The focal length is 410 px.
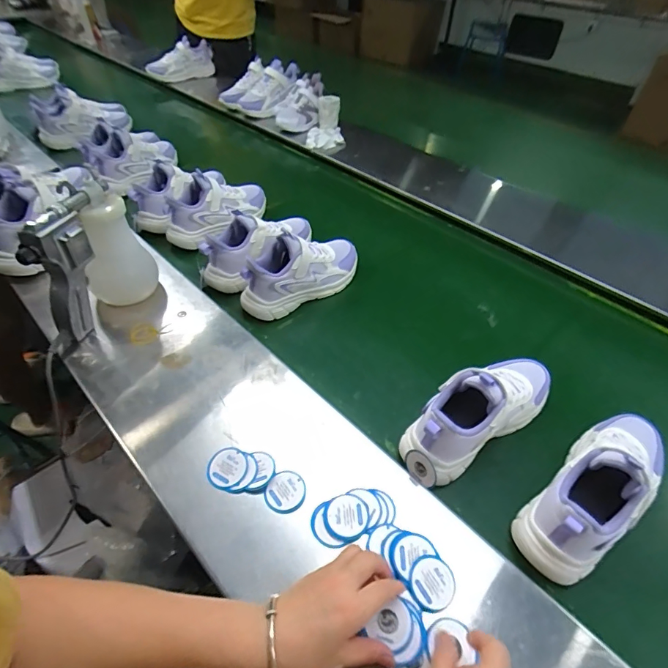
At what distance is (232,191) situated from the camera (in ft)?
2.885

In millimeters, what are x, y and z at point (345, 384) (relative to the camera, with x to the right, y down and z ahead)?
(17, 77, 627)

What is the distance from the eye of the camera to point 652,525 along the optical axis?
489mm

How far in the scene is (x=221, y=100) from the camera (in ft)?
4.239

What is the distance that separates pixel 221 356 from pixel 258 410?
0.116 metres

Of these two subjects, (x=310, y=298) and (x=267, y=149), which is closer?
(x=310, y=298)

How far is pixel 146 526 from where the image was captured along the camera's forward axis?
796mm

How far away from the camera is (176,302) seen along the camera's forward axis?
0.707 m

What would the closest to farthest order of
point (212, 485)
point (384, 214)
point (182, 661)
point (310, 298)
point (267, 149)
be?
1. point (182, 661)
2. point (212, 485)
3. point (310, 298)
4. point (384, 214)
5. point (267, 149)

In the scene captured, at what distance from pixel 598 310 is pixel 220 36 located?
154.9 centimetres

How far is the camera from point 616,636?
419 millimetres

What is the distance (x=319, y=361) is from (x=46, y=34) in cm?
219.5

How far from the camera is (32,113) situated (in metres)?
1.111

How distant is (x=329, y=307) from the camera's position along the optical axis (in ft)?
2.488

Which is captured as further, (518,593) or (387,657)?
(518,593)

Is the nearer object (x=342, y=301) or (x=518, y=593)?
(x=518, y=593)

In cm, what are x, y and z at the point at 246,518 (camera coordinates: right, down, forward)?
(-9.7, 20.6, 45.9)

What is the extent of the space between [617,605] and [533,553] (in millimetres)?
97

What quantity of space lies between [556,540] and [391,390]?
0.894ft

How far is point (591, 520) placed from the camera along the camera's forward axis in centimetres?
39.5

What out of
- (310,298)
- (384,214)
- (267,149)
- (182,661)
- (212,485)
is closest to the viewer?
(182,661)

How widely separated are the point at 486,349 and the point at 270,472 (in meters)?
0.401

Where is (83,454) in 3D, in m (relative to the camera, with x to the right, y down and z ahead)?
(-0.391, 0.188, 0.645)
